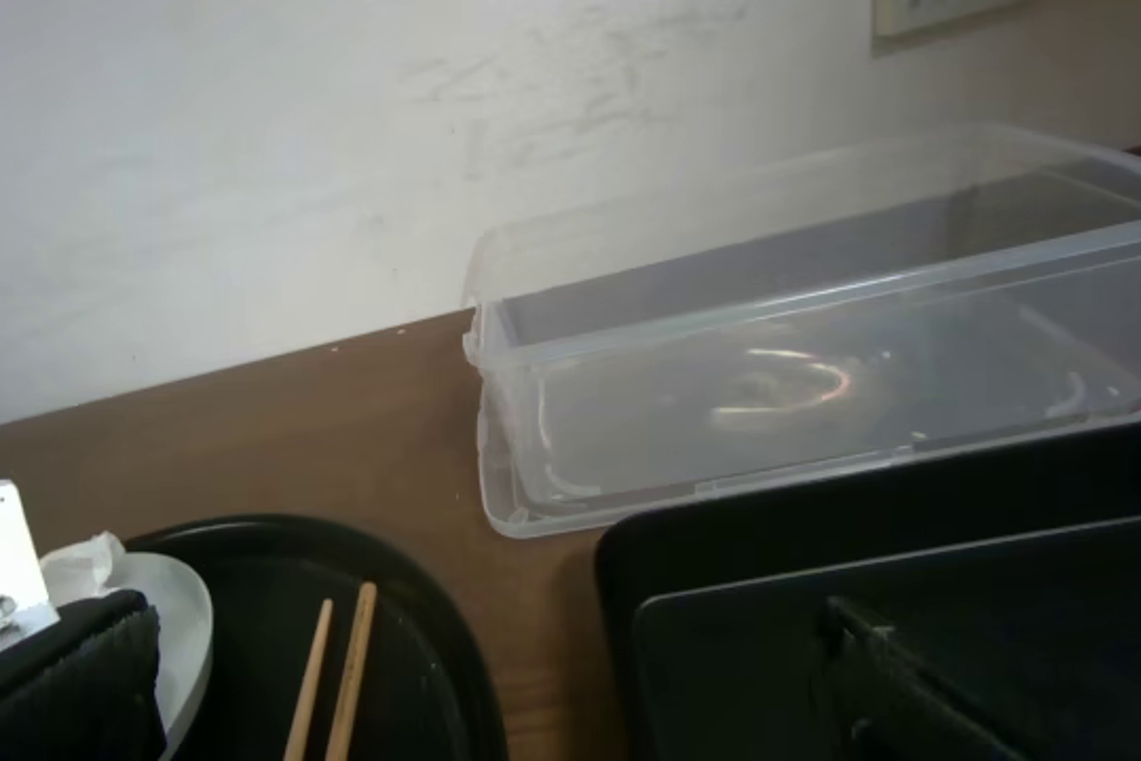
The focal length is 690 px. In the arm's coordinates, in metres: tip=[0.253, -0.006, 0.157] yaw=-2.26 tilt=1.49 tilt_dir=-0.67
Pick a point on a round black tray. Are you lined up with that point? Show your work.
Round black tray: pixel (275, 561)
Spot straight below the gripper: below the image
Offset right in the image ≈ -0.158 m
Offset up in the image ≈ 0.214 m
Image right, in the arm's axes = (cos(yaw), sin(yaw)) = (cos(-2.26), sin(-2.26)) = (-0.636, -0.772)
Image up, in the arm's axes = (-sin(yaw), cos(yaw)) = (0.772, -0.636)
Move = offset right × image right + offset up × image up = -0.158 × (-0.636, -0.772) + 0.214 × (0.772, -0.636) = (0.266, -0.014) m
Goal = tip + move = (0.253, -0.006) + (0.266, -0.014) = (0.519, -0.020) m
Length of the move = √(0.266² + (-0.014)²) = 0.266 m
Lined up (within 0.02 m)? 0.266 ≥ 0.02, so no
